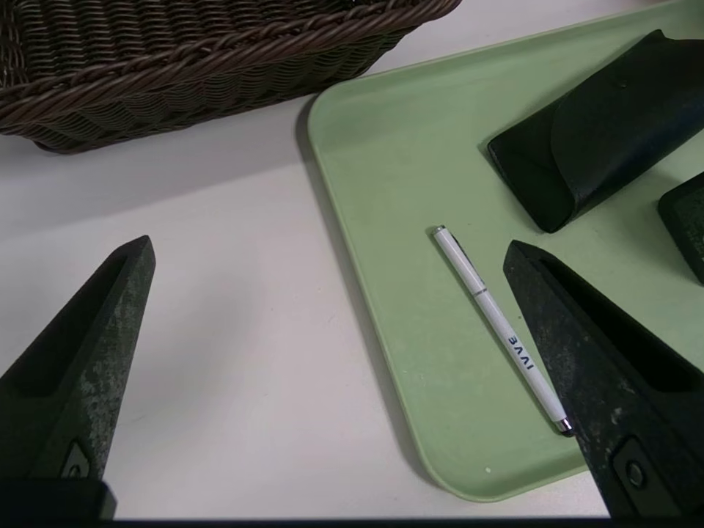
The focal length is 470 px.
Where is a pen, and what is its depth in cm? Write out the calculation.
Location: (501, 326)
Edges: (438, 226), (571, 435)
Apparent size = √((571 - 438)² + (435 - 226)²) = 248 px
Physical size ≈ 13.9 cm
Distance = focal length × physical size / apparent size = 470 × 13.9 / 248 = 26.3 cm
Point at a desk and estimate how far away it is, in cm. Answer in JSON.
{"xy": [234, 308], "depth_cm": 28.8}
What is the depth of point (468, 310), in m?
0.286
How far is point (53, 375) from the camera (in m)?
0.077
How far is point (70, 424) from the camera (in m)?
0.074
